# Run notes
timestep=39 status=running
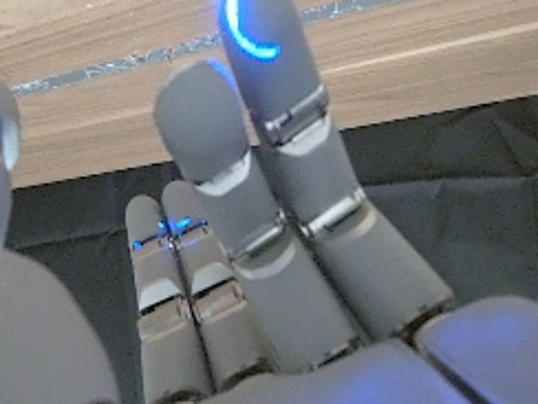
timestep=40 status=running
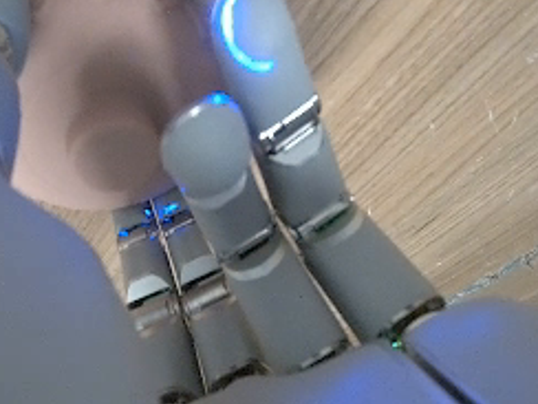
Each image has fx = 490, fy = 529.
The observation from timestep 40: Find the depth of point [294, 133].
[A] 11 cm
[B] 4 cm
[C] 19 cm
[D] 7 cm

A

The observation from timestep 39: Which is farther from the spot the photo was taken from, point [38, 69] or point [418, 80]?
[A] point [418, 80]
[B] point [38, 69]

A

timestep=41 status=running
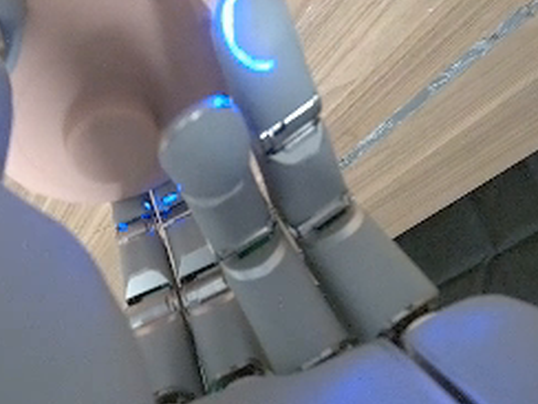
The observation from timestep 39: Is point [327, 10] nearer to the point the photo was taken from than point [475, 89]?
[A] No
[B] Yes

B

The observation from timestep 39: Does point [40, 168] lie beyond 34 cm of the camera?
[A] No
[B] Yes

B

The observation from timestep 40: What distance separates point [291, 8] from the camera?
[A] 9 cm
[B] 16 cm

B

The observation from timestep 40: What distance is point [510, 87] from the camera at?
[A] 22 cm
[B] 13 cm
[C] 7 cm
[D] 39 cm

A

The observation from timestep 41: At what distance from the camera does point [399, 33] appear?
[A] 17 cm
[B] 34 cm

B

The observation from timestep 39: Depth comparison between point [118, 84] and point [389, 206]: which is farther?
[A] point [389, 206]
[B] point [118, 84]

A

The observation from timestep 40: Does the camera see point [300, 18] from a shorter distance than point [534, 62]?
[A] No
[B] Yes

B

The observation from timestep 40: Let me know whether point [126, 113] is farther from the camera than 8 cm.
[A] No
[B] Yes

B

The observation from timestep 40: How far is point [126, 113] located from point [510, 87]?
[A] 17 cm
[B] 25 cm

A

